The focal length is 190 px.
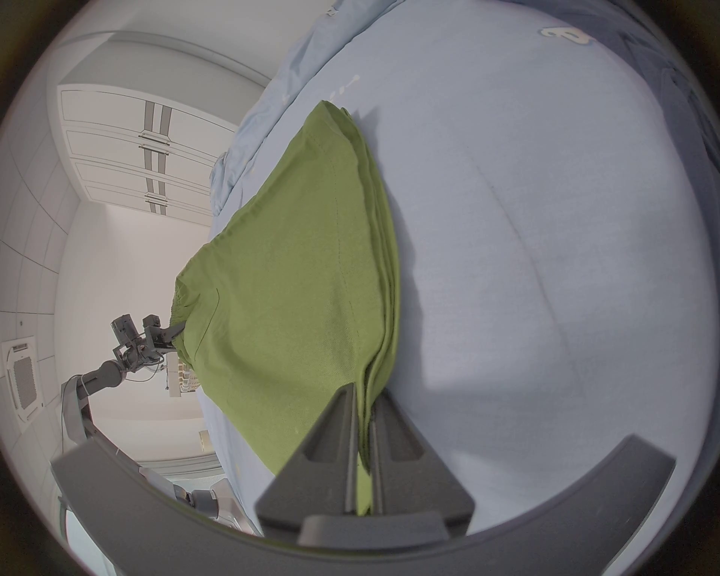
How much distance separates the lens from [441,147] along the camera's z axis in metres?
0.077

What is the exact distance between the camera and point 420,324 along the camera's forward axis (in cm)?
7.5

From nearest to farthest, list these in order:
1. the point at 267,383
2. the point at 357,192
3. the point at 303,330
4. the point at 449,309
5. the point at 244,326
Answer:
the point at 449,309 → the point at 357,192 → the point at 303,330 → the point at 267,383 → the point at 244,326

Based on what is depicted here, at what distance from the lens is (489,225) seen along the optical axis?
0.200 feet

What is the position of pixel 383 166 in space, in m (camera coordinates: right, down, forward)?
(0.014, -0.068, 0.099)

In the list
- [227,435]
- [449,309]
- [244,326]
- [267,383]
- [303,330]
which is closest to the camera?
[449,309]

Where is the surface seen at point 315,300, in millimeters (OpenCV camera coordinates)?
(-25, 8, 111)

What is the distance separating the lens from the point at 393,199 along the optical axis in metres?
0.091

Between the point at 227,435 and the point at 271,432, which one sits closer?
the point at 271,432

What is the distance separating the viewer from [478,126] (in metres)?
0.064

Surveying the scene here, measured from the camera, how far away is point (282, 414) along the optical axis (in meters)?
0.119

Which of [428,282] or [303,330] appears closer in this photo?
[428,282]

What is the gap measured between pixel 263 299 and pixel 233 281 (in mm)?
78

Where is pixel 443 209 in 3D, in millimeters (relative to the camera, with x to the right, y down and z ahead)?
(35, -33, 74)

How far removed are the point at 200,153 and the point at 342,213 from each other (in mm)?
1566

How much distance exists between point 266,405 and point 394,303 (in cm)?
13.6

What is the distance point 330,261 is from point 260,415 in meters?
0.144

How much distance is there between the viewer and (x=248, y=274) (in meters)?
0.176

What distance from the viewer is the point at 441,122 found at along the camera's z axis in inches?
3.04

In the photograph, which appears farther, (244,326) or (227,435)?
(227,435)

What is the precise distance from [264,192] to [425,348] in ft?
0.599

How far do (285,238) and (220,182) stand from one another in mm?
876

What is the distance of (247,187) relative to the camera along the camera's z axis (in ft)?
1.189
